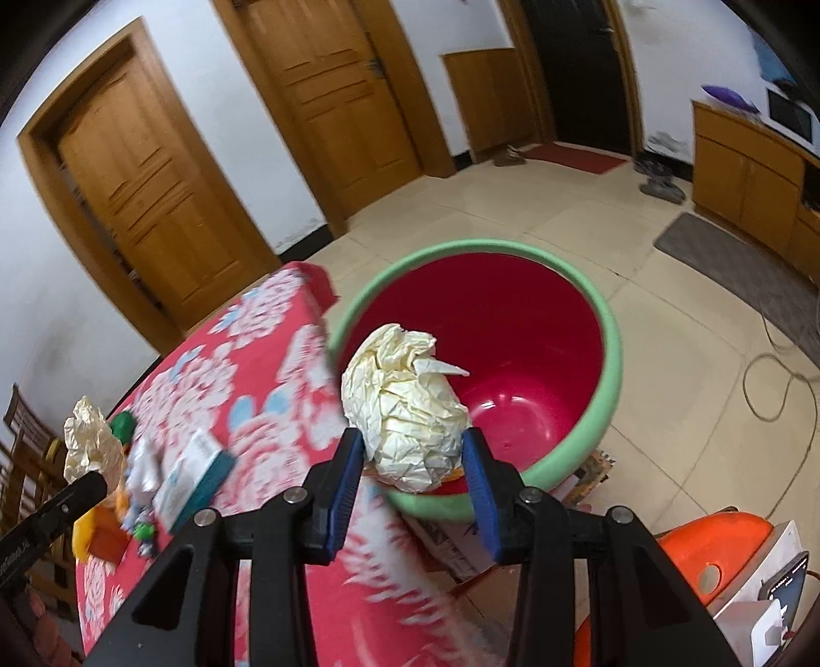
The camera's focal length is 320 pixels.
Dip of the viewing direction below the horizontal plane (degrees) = 41
